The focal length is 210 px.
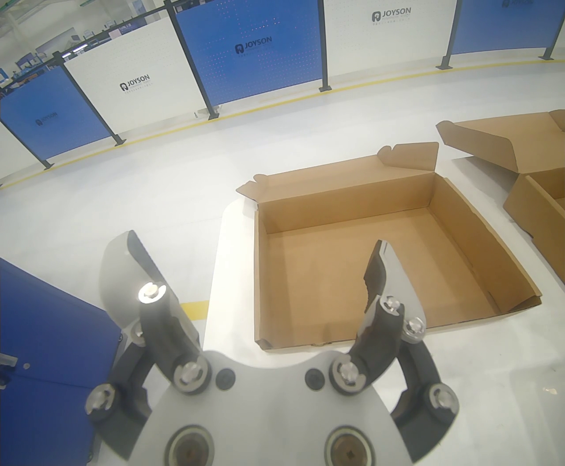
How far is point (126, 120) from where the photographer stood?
10.061 feet

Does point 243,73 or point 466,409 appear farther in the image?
point 243,73

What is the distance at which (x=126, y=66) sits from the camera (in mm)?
2495

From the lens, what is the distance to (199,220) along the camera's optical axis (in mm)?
1681

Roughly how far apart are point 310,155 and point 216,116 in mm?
1904

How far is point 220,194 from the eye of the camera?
183.9 centimetres

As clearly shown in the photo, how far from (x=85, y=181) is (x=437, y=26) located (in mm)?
4730

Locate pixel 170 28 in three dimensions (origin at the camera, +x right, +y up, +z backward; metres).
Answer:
(-1.171, 2.305, -2.216)

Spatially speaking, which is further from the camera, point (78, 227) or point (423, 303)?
point (78, 227)

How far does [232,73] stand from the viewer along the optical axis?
262.6cm

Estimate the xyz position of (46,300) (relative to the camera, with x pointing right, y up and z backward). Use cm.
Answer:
(-88.3, -26.4, -75.5)

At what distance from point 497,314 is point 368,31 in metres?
3.244

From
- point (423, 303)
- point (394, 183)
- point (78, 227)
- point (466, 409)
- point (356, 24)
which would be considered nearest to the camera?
point (466, 409)

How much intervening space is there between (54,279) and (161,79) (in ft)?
8.594

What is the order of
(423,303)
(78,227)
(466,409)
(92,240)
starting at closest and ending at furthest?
(466,409)
(423,303)
(92,240)
(78,227)

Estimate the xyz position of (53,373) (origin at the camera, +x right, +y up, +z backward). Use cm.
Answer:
(-86.3, -55.0, -73.8)

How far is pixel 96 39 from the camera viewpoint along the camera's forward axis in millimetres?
2233

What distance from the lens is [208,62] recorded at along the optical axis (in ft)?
8.211

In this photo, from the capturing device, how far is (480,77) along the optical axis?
2256mm

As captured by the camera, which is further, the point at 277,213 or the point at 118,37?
the point at 118,37

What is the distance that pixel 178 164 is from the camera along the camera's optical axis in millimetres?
2347

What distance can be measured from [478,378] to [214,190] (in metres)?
1.919

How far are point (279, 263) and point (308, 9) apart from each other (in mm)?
3004
